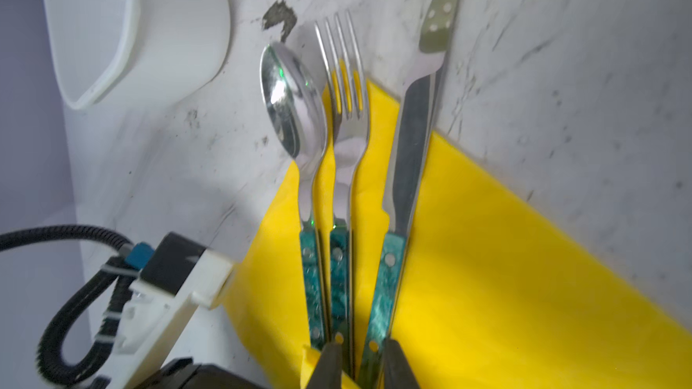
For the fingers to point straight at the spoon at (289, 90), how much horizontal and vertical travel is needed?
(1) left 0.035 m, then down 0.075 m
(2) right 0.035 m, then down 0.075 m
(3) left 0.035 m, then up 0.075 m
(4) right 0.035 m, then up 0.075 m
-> (3) left 0.035 m, then up 0.075 m
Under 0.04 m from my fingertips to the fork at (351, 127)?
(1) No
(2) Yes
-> (1) No
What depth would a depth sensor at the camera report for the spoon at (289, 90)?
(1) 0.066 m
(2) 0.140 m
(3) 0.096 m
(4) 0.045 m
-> (2) 0.140 m
